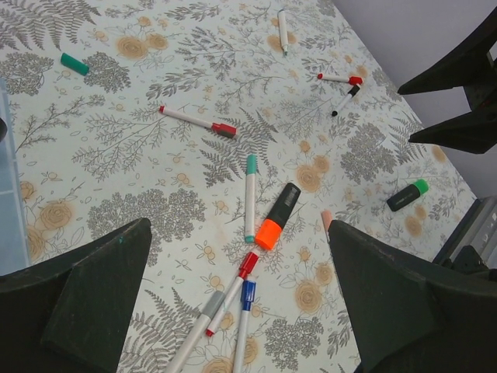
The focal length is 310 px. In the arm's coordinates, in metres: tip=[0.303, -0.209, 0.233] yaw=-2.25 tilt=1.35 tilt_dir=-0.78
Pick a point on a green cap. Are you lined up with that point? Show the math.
Green cap: at (67, 61)
Where the gripper would land if it went straight down: (158, 284)
Gap right in the picture ≈ -0.144 m
Gap up in the picture ≈ 0.248 m
Picture right, in the arm's axes = (cos(yaw), sin(yaw)) = (cos(-2.25), sin(-2.25)) = (-0.628, -0.778)
Picture up, in the arm's axes = (-sin(yaw), cos(yaw)) = (0.778, -0.628)
Move = gap right * picture right + gap up * picture up = -0.144 * (-0.628, -0.778) + 0.248 * (0.778, -0.628) = (0.283, -0.044) m
Goal = tip + move = (0.303, -0.209) + (0.283, -0.044) = (0.586, -0.253) m
Length of the move = sqrt(0.283^2 + (-0.044)^2) = 0.286 m
Lined up (within 0.02 m)? 0.286 >= 0.02, so no
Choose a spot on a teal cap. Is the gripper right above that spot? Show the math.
Teal cap: at (251, 159)
Where the gripper would land if it went straight down: (158, 284)
Gap right in the picture ≈ 0.104 m
Gap up in the picture ≈ 0.174 m
Picture right, in the arm's axes = (cos(yaw), sin(yaw)) = (cos(-2.25), sin(-2.25)) = (-0.628, -0.778)
Picture up, in the arm's axes = (-sin(yaw), cos(yaw)) = (0.778, -0.628)
Move = gap right * picture right + gap up * picture up = 0.104 * (-0.628, -0.778) + 0.174 * (0.778, -0.628) = (0.070, -0.190) m
Goal = tip + move = (0.303, -0.209) + (0.070, -0.190) = (0.373, -0.399) m
Length of the move = sqrt(0.070^2 + (-0.190)^2) = 0.202 m
Lined up (within 0.02 m)? 0.202 >= 0.02, so no
